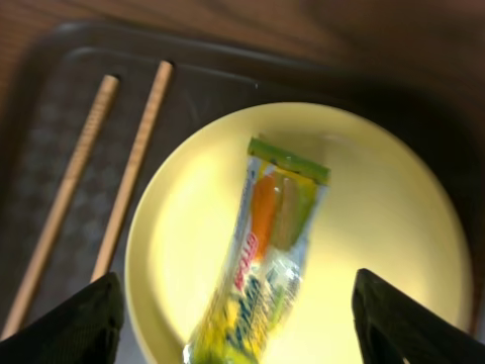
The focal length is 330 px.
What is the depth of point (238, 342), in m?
0.180
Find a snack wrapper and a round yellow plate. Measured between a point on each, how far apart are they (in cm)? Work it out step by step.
Snack wrapper: pixel (287, 180), depth ≈ 18.9 cm
Round yellow plate: pixel (386, 231), depth ≈ 19.2 cm
Gap in the image plane ≈ 6.6 cm
Depth gap = 19.2 − 18.9 = 0.3 cm
Distance = √(gap in the image plane² + depth gap²) = √(6.6² + 0.3²) = 6.6 cm
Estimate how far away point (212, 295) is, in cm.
19.3
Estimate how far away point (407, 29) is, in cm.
21.5
